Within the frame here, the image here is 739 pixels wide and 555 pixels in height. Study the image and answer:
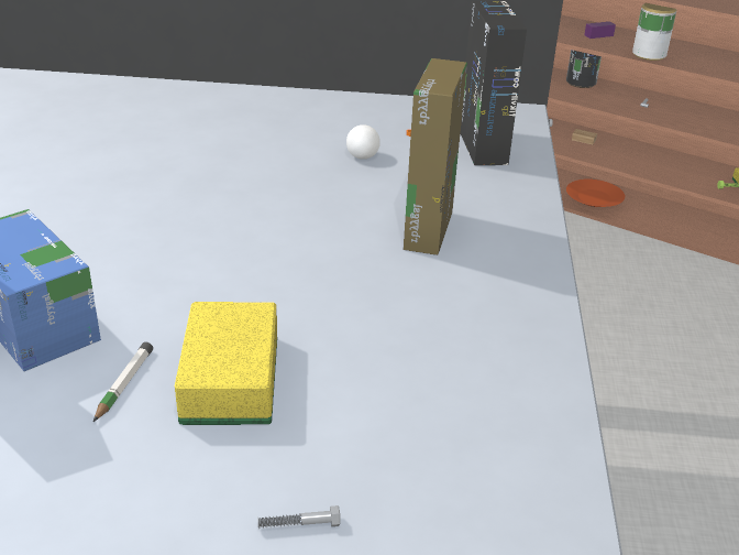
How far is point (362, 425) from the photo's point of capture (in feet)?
2.286

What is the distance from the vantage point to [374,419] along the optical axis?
0.703m

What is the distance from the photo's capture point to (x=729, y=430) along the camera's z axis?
1.637 meters

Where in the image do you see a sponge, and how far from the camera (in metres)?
[228, 365], 0.690 metres

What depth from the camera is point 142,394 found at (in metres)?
0.717

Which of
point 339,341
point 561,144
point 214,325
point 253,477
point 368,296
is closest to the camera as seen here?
point 253,477

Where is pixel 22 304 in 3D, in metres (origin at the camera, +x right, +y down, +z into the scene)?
(-0.270, 0.021, 0.704)

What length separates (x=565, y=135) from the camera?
7.582ft

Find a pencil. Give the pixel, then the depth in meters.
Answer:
(123, 380), 0.716 meters

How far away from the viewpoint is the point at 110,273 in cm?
85.6

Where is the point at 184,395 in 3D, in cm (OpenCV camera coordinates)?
(-13.8, 8.8, 67.3)

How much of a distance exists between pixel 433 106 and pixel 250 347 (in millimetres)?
280

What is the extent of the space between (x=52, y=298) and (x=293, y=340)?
0.656ft

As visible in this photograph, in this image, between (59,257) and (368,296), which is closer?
(59,257)

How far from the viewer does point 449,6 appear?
123.8 centimetres

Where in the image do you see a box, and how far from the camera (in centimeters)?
(32, 289), 70.4 centimeters

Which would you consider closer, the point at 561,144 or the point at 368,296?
the point at 368,296

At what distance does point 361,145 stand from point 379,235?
160 mm

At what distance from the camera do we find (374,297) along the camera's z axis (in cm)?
83.9

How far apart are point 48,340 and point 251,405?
0.610 feet
